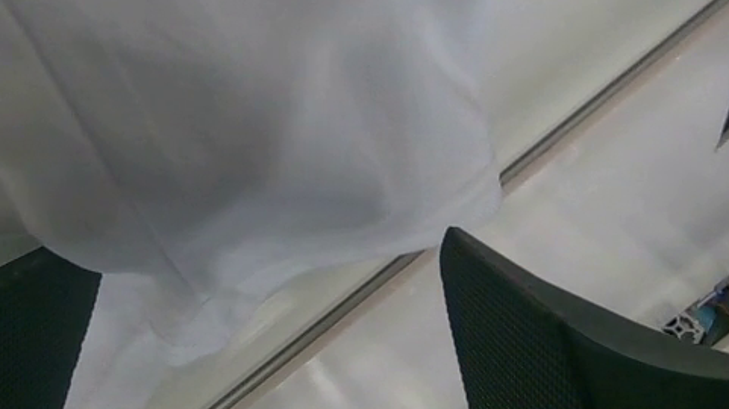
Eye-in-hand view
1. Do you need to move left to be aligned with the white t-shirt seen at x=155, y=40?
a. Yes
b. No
a. Yes
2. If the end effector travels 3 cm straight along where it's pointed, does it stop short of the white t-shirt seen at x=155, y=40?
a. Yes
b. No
b. No
